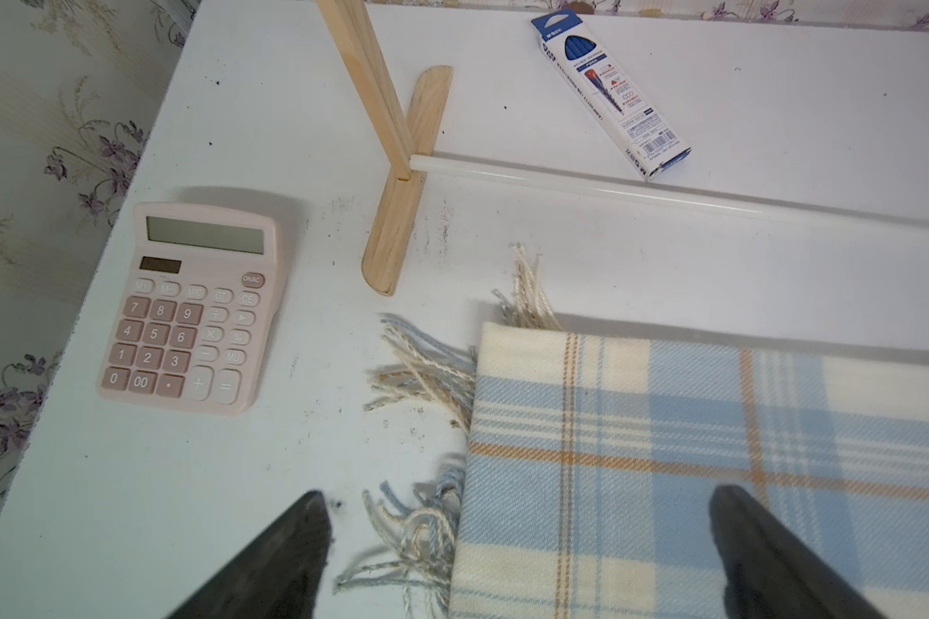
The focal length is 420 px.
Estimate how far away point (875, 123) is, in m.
0.42
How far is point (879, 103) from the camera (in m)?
0.42
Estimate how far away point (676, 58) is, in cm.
44.3
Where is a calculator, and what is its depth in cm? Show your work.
Location: (202, 294)
Edge pixels: (122, 294), (270, 323)
Size in pixels = √((270 − 122)² + (323 − 294)²) = 151 px
Physical size ≈ 12.3 cm
Depth = focal length × physical size ÷ size in pixels = 420 × 12.3 ÷ 151 = 34.2 cm
